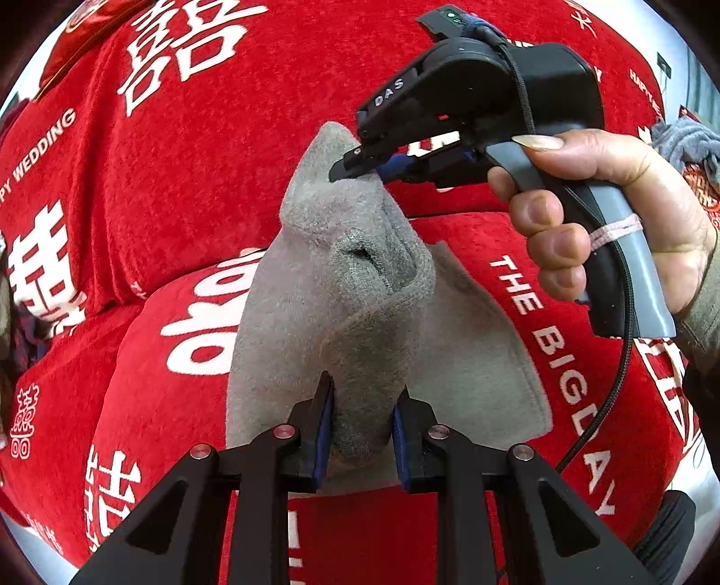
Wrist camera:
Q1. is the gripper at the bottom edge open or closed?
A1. It's partly closed, with its jaws on either side of the bunched grey cloth.

Q2. Between the spot at (537, 158) and the spot at (441, 130), how much farther out is the latter?
A2. 0.043 m

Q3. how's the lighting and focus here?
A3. Bright and mostly sharp, with wide-angle distortion

Q4. Determine whether the point at (360, 324) or the spot at (150, 321) is closer to the camera.
A4. the point at (360, 324)

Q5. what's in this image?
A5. A hand holding a black and grey handheld gripper pinches a grey cloth, which is also held by black jaws at the bottom, in front of red fabric with white Chinese characters and English wedding text.

